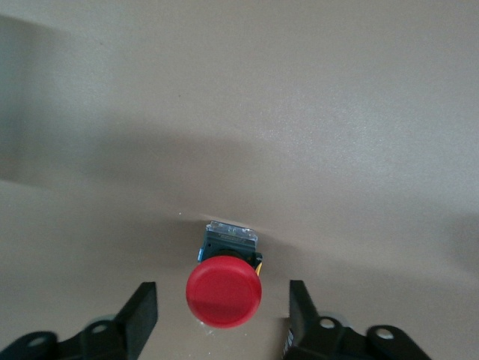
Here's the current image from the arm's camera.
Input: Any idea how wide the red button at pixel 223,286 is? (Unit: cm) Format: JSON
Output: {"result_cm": 3.8}
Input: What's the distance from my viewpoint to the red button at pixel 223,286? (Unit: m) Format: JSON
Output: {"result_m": 0.143}
